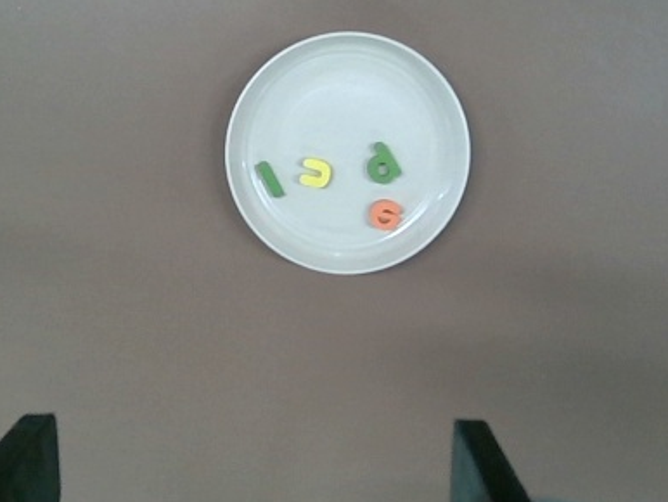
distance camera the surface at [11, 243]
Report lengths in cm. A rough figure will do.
About 59 centimetres.

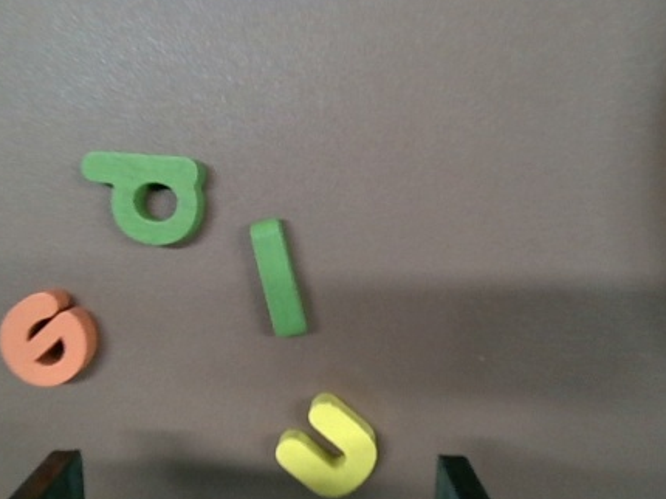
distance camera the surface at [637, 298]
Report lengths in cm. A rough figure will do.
About 16 centimetres.

